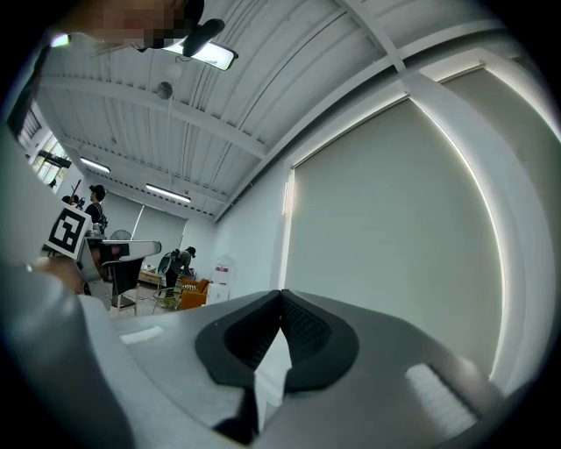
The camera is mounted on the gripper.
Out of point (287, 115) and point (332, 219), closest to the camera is point (332, 219).
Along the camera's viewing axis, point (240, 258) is 6 ft out.
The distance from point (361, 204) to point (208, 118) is 7 ft.
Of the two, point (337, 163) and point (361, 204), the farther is point (337, 163).
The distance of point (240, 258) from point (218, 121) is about 6 ft.
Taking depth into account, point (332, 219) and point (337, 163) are 2 ft apart.
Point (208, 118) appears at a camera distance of 4 ft.
